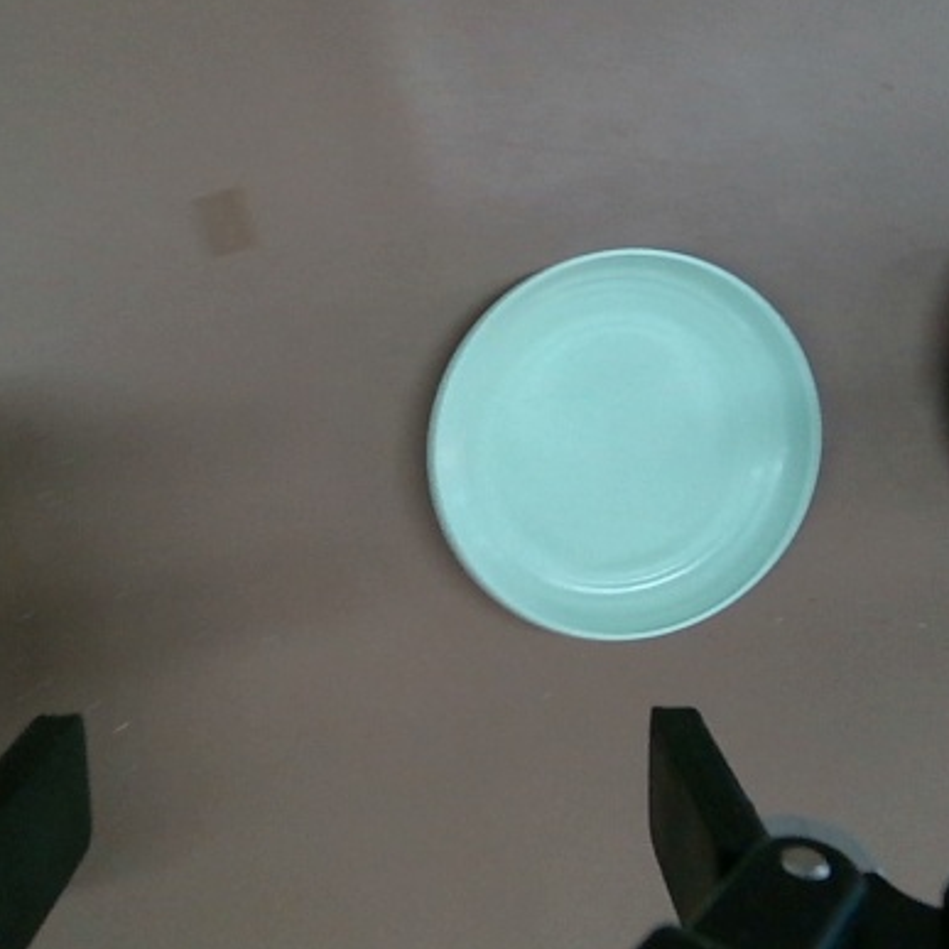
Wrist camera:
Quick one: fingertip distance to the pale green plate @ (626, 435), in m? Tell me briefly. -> 0.349 meters away.
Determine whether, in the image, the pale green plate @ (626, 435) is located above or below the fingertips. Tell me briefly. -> The pale green plate @ (626, 435) appears above the fingertips in the image.
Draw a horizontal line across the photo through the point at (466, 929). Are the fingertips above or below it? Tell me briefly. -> The fingertips appear above the point at (466, 929) in the photo.
